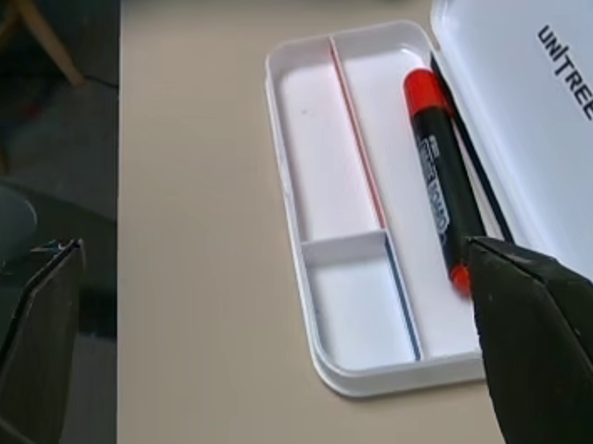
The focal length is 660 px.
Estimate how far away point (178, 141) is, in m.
0.339
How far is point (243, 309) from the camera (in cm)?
27.0
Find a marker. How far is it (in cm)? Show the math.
Position in the image: (458, 220)
Endpoints: (428, 186), (468, 175)
Apparent span = √((468 - 428)² + (186 - 175)²) = 41 px
Physical span ≈ 1.7 cm
Distance from the camera = focal length · physical span / apparent span = 660 · 1.7 / 41 = 27.4 cm
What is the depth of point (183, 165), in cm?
32.8
